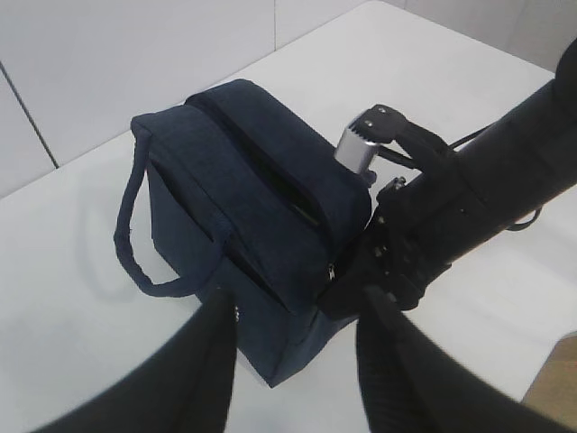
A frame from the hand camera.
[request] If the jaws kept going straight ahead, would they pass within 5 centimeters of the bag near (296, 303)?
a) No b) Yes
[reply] a)
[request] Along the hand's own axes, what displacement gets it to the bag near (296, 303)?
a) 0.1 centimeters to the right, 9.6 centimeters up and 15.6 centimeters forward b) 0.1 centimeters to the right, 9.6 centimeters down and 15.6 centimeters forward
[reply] b)
